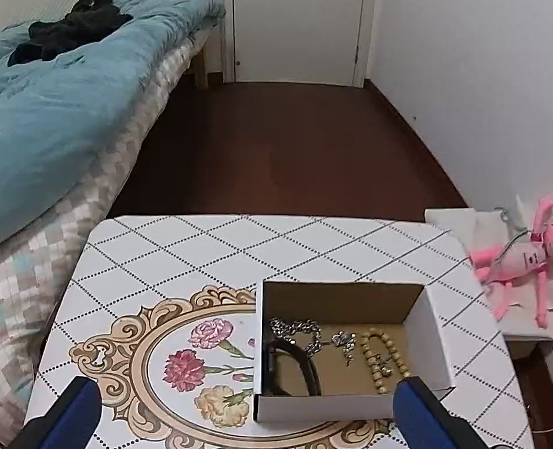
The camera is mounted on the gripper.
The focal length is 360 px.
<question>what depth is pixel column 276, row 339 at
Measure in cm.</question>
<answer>approximately 33.5 centimetres</answer>
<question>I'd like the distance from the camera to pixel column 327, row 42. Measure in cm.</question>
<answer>approximately 204.2 centimetres</answer>
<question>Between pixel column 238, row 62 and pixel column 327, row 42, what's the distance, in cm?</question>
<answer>approximately 57.4 centimetres</answer>
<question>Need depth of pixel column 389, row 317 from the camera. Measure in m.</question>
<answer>approximately 0.378 metres</answer>
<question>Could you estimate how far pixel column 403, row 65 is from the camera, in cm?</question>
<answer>approximately 168.1 centimetres</answer>
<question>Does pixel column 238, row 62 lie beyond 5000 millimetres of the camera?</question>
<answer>no</answer>
